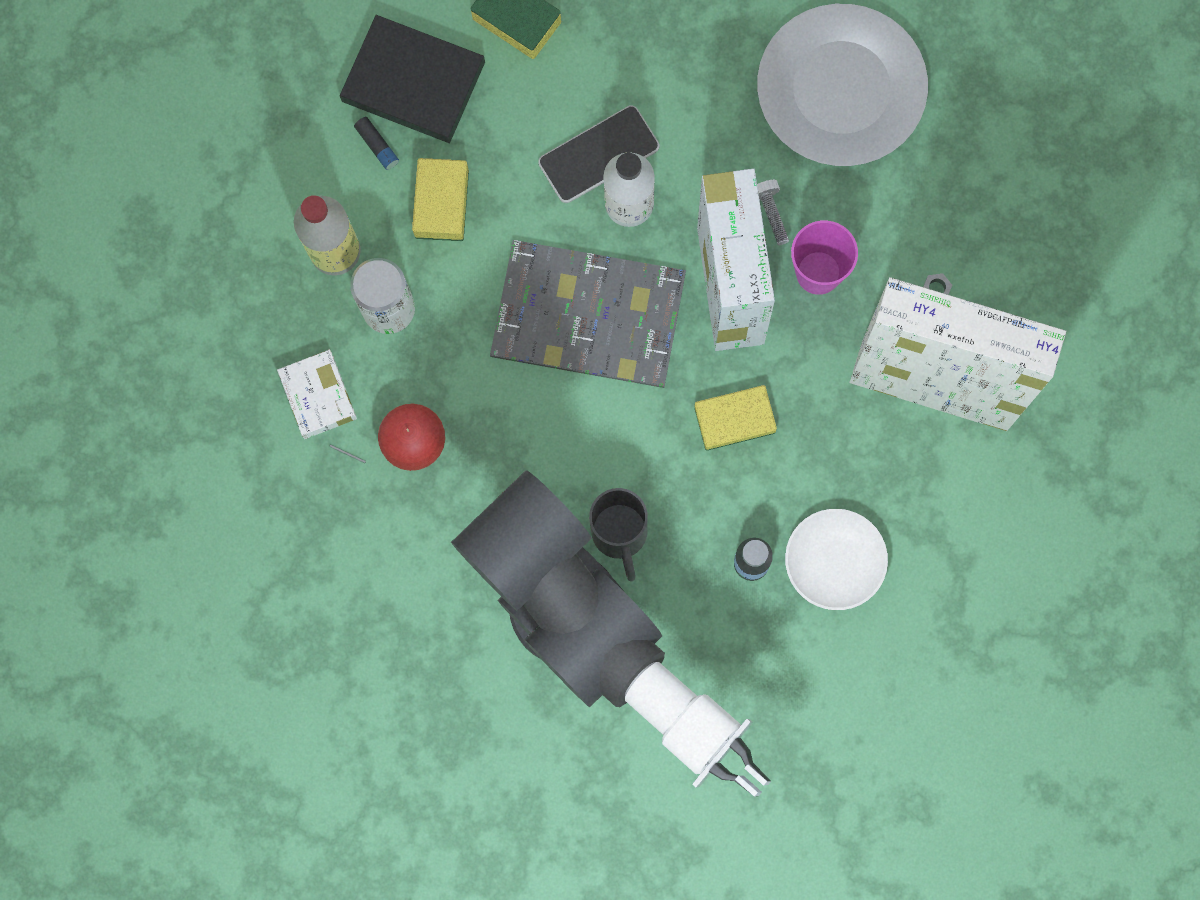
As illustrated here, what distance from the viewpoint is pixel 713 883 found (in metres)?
2.614

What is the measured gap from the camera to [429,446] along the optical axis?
8.699 ft

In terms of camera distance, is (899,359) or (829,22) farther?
(829,22)

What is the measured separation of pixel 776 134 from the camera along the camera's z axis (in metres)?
2.767

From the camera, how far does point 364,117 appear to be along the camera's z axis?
2777 millimetres

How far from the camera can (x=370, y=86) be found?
2777 mm

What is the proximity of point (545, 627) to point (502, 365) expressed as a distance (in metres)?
0.475

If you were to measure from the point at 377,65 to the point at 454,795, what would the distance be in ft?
3.000

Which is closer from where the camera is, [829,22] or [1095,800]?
[1095,800]

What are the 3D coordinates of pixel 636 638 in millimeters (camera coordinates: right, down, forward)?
(39, 202, 2367)

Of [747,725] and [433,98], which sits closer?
[747,725]

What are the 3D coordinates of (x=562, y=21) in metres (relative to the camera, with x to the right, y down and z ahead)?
(-0.048, -0.546, 2.815)

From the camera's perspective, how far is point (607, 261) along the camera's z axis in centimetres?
274.6

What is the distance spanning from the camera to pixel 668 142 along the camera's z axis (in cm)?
278.3

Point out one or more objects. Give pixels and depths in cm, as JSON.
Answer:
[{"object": "bottle", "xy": [629, 189], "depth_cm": 264.3}]

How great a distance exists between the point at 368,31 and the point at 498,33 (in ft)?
0.538

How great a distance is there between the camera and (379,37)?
2.789 meters

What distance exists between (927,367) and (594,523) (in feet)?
1.481
